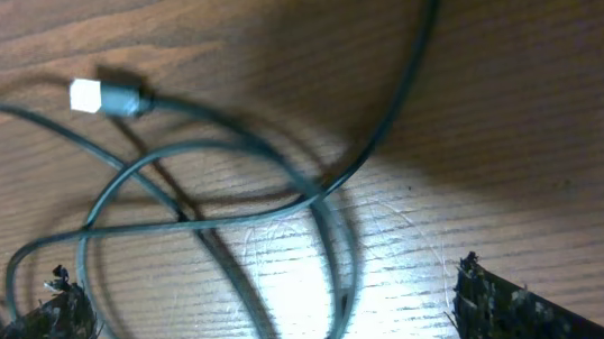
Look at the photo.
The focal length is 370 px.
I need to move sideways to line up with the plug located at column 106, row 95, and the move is 7.0 cm to the left.
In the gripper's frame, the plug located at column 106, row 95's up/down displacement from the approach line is 3.8 cm up.
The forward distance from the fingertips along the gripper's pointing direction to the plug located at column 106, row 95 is 8.7 cm.
